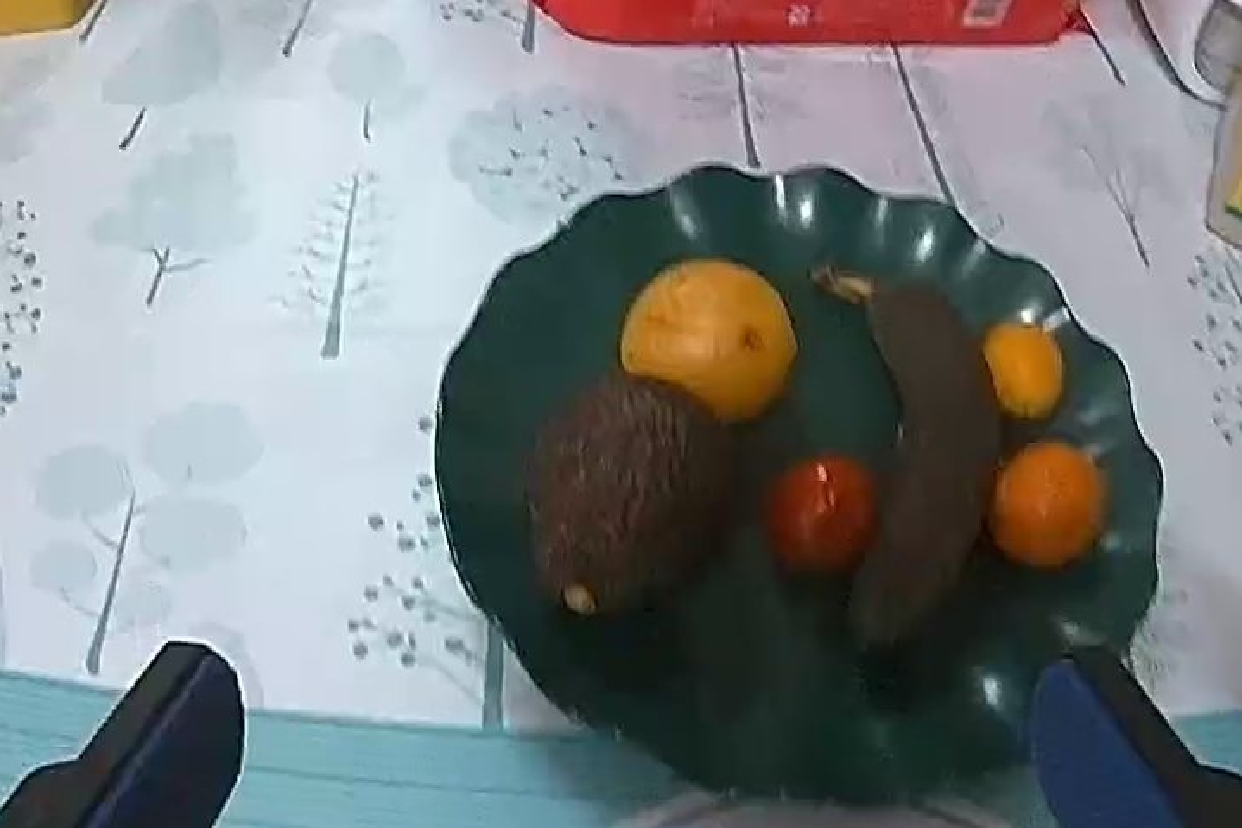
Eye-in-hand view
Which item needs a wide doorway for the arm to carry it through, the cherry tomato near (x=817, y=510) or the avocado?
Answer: The avocado
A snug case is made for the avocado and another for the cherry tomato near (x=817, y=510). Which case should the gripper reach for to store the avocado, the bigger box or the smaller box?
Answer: The bigger box
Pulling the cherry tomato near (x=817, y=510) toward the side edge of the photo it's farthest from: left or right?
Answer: Left
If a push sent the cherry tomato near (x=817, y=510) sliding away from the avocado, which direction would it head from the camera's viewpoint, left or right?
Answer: Right
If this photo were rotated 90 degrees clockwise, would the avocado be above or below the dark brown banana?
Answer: Above
